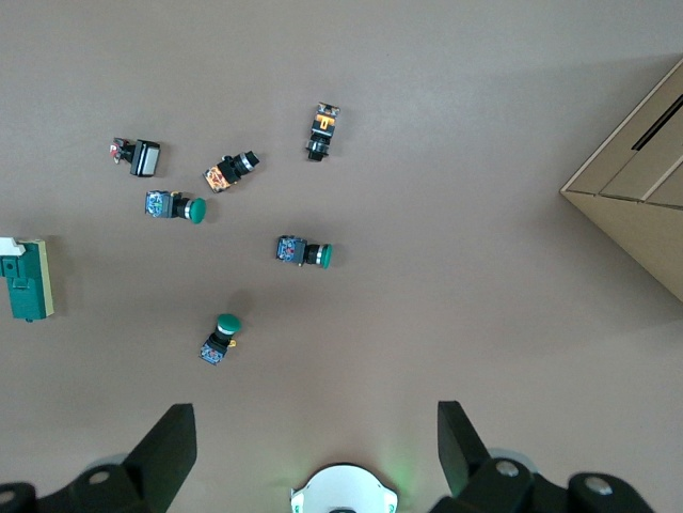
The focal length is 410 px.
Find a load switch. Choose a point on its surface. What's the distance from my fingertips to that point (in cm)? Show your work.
Where the fingertips would meet: pixel (316, 408), depth ≈ 16.4 cm
Load switch: pixel (28, 281), depth ≈ 61.3 cm
Forward = object depth - fingertip depth = 61.3 - 16.4 = 44.9 cm
Right of the fingertips ≈ -46.3 cm
Down from the fingertips ≈ -2.5 cm
Total distance = sqrt(forward^2 + right^2 + down^2) = sqrt(44.9^2 + (-46.3)^2 + (-2.5)^2) = 64.5 cm
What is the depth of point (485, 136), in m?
0.59
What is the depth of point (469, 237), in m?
0.63
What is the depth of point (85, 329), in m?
0.67
